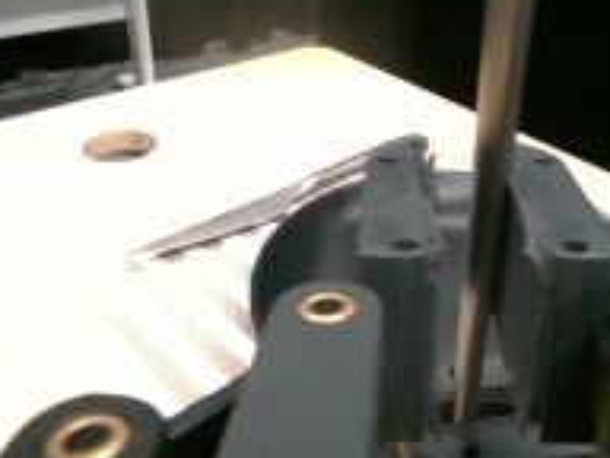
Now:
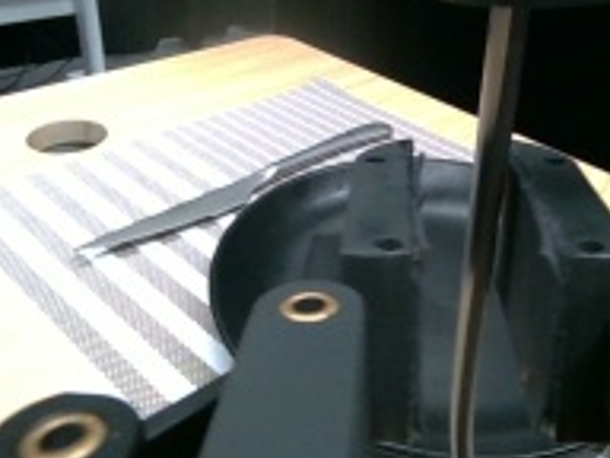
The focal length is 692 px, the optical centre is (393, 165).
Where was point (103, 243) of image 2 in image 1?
[153, 249]
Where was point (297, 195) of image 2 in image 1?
[334, 206]
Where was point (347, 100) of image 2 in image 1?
[385, 111]
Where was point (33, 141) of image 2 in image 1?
[89, 150]
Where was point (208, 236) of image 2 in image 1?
[249, 245]
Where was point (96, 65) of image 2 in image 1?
[147, 72]
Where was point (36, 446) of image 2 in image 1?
on the gripper
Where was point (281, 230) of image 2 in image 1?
[319, 239]
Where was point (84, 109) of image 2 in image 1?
[135, 119]
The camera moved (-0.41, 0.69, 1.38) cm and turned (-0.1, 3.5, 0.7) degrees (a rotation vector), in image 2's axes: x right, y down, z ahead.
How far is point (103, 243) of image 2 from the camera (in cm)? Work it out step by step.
Same point in image 1: (153, 249)
Lens distortion: small
Without the rotation = (153, 249) rotated by (0.1, -3.5, -0.7) degrees = (106, 253)
Parallax in y = 253 - 243 = 10 px
Pixels from centre = 253 - 165 = 88 px
Depth = (focal length × move down - pixels from centre × move ahead) / parallax = (692 × 0.69 - 88 × 1.38) / 10 = (477.48 - 121.44) / 10 = 356.04 / 10 = 35.6 cm
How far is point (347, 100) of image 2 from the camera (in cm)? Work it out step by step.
Same point in image 1: (385, 111)
Lens distortion: small
Without the rotation = (385, 111) rotated by (0.1, -3.5, -0.7) degrees = (342, 110)
Parallax in y = 110 - 100 = 10 px
Pixels from centre = 110 - 165 = -55 px
Depth = (focal length × move down - pixels from centre × move ahead) / parallax = (692 × 0.69 - (-55) × 1.38) / 10 = (477.48 - (-75.9)) / 10 = 553.38 / 10 = 55.3 cm
